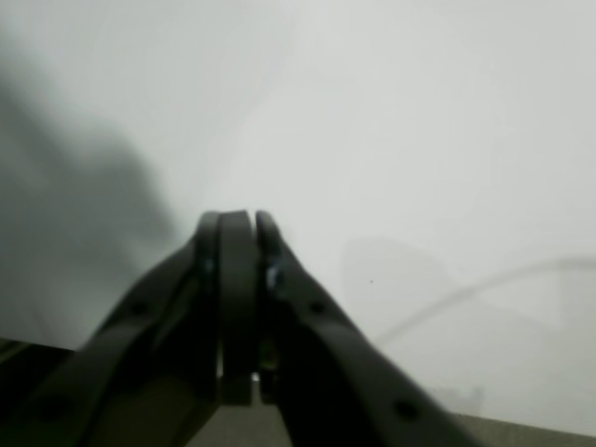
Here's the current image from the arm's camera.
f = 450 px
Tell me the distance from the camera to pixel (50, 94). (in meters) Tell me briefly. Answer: Around 0.220 m.
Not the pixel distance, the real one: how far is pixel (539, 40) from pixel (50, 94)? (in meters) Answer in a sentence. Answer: I get 0.213 m.
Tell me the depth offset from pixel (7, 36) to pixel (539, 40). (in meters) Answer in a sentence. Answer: I'd say -0.071 m.
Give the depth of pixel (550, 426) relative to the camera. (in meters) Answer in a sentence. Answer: The depth is 0.178 m.
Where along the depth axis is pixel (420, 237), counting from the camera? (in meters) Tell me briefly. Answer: Depth: 0.179 m.
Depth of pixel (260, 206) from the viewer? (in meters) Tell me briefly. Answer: Maybe 0.196 m.
